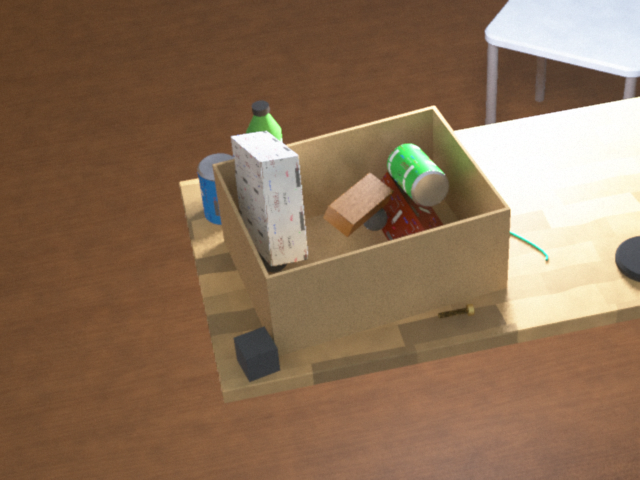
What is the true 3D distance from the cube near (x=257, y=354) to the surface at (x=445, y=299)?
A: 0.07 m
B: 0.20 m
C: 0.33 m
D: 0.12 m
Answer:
C
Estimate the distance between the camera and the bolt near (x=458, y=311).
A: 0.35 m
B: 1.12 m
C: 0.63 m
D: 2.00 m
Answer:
D
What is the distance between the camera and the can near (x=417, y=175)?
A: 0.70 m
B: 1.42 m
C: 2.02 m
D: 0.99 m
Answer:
C
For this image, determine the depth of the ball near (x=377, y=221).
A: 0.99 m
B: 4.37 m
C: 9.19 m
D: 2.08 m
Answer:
D
